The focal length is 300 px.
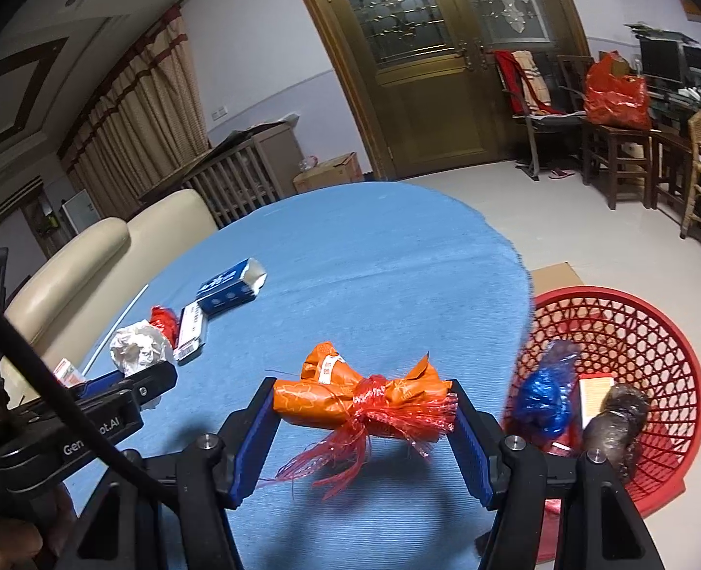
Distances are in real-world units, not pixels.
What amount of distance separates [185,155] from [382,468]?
339.8 centimetres

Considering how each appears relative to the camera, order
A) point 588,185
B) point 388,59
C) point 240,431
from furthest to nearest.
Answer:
point 388,59 → point 588,185 → point 240,431

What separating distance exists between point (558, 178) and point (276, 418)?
2.316 metres

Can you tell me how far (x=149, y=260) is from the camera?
76.8cm

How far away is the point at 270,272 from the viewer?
0.429m

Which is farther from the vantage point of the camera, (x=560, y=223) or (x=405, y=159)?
(x=405, y=159)

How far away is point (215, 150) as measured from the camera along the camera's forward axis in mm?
1857

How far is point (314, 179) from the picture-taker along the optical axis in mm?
2176

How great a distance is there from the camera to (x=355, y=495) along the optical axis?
14.2cm

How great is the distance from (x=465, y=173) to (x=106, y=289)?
8.065ft

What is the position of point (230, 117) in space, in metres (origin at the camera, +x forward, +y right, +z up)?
(2.372, -1.147, 1.616)

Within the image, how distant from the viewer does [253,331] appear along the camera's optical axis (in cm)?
32.2

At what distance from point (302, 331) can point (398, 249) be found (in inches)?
5.85

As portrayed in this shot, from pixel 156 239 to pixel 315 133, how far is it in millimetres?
2009

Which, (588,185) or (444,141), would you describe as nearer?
(588,185)

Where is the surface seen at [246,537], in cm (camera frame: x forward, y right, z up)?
(13.3, -6.9, -16.0)

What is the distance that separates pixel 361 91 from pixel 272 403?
8.585 ft

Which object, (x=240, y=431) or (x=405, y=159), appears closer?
(x=240, y=431)

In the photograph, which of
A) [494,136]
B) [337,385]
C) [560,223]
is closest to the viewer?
[337,385]

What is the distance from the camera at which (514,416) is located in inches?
9.70

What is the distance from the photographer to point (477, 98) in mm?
1957

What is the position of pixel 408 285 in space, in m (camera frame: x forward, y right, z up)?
(0.289, 0.057, 0.000)

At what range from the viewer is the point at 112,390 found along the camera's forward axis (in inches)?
4.12
